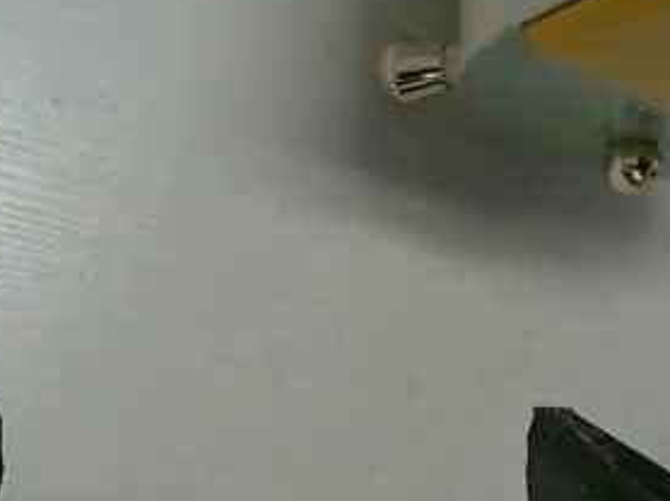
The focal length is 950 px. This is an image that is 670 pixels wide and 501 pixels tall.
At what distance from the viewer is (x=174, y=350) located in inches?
12.15

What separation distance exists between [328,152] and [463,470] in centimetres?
14.1

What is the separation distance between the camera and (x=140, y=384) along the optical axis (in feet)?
0.983

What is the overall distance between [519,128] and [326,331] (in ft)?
0.359

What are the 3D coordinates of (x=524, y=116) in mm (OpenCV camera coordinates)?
(69, -49, 357)

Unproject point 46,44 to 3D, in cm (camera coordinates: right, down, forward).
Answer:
(-8.9, -6.3, 29.2)

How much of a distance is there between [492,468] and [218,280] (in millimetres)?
154

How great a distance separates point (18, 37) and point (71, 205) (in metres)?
0.053

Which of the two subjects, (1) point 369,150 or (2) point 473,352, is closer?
(1) point 369,150

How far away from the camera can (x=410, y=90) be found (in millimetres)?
360

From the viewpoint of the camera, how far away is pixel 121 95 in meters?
0.306

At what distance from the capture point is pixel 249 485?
12.64 inches

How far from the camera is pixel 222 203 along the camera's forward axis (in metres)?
0.326

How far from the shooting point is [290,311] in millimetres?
340

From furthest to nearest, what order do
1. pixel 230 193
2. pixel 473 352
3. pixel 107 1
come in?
1. pixel 473 352
2. pixel 230 193
3. pixel 107 1

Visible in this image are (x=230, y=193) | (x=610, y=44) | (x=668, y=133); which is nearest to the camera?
(x=610, y=44)

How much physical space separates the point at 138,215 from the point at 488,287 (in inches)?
6.49

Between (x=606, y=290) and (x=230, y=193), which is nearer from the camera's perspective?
(x=230, y=193)

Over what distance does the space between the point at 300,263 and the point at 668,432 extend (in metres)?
0.242

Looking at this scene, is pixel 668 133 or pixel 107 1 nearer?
pixel 107 1

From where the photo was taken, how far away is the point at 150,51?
1.033ft

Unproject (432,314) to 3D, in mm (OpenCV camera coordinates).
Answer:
(39, 26, 383)

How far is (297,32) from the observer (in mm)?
354
